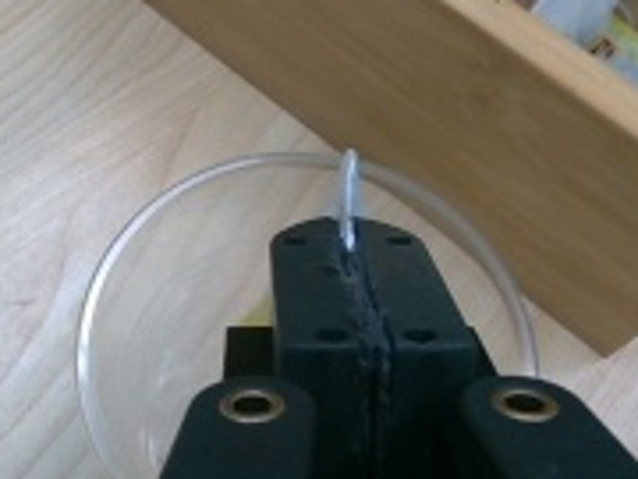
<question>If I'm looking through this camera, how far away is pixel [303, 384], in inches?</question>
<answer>About 3.5 inches</answer>
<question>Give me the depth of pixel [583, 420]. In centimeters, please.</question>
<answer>About 7.7 centimeters</answer>
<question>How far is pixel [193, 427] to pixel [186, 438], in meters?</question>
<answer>About 0.002 meters</answer>
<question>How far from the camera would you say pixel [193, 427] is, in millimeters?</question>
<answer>About 76 millimeters</answer>
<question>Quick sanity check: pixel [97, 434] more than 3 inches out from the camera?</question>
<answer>Yes</answer>
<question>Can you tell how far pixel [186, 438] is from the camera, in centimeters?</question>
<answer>About 7.4 centimeters</answer>
